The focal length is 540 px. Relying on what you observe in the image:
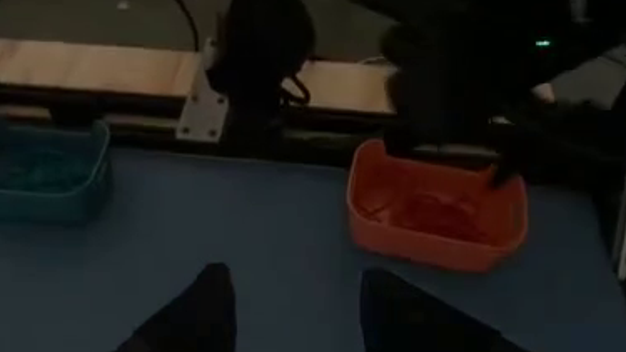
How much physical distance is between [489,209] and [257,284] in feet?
0.783

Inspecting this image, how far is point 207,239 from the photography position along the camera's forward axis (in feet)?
1.714

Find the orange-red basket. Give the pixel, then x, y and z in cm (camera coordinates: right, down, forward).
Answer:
(434, 244), at (10.5, 6.0, 48.5)

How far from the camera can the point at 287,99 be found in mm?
621

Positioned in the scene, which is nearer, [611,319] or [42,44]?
[611,319]

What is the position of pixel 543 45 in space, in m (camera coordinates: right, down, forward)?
(0.140, -0.079, 0.351)

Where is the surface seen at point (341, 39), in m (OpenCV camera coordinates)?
(0.101, -0.519, 2.107)

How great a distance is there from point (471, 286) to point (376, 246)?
94mm

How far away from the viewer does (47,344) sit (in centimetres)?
43.6

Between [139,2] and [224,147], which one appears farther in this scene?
[139,2]

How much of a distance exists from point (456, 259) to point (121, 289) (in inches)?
12.04

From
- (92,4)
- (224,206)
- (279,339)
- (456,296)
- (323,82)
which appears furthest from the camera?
(92,4)

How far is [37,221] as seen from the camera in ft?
1.691

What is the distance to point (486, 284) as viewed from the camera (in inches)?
20.21

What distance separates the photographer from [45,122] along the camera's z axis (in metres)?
0.604

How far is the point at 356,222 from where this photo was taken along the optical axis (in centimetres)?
49.1

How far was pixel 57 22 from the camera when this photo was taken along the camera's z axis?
2225 mm

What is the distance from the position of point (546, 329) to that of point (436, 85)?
0.846 ft
